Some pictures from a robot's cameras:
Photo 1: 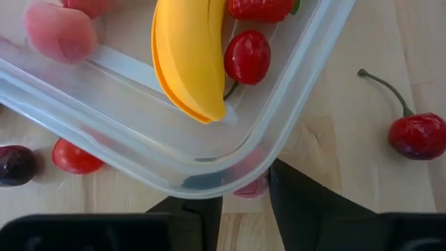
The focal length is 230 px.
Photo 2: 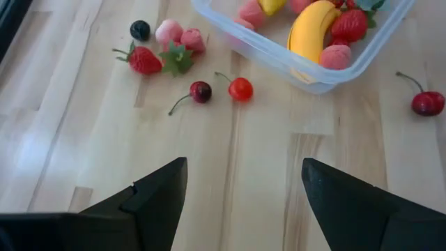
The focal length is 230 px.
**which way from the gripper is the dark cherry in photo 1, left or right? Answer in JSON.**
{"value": "left"}

